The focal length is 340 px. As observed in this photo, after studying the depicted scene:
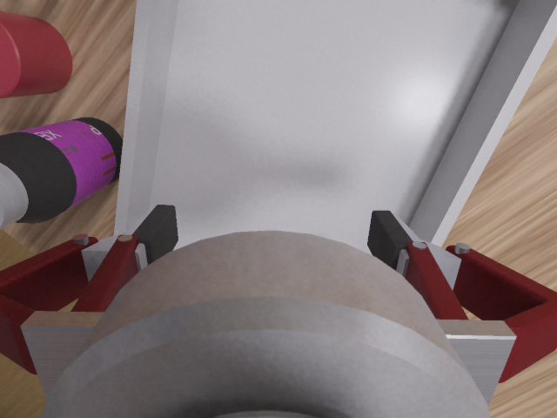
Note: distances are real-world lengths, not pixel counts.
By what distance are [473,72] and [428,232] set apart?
90mm

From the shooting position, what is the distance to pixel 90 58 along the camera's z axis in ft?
0.645

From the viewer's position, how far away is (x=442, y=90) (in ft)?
0.615

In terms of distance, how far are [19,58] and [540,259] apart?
0.323 m

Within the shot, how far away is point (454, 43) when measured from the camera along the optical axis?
0.178 m

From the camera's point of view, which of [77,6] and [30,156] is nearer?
[30,156]

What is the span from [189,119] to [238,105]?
3.2cm

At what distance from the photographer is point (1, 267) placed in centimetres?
118.4

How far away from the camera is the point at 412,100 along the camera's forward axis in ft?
0.626

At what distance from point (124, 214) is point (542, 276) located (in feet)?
0.901

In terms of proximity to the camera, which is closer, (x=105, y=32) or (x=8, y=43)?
(x=8, y=43)

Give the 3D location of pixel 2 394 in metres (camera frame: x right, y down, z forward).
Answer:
(-1.179, 0.793, 1.443)

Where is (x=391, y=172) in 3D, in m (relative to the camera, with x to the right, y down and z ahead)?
(0.069, -0.022, 0.207)

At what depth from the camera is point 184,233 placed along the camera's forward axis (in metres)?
0.234

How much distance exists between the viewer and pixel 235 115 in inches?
7.89

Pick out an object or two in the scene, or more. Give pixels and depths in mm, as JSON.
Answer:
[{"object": "tray", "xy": [321, 111], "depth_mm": 196}, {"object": "bottle", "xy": [56, 168], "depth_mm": 156}, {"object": "cylinder", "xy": [31, 57], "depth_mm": 167}]

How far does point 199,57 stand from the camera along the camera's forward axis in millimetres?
190

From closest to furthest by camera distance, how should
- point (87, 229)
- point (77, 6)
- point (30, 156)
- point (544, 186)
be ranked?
point (30, 156) → point (77, 6) → point (544, 186) → point (87, 229)
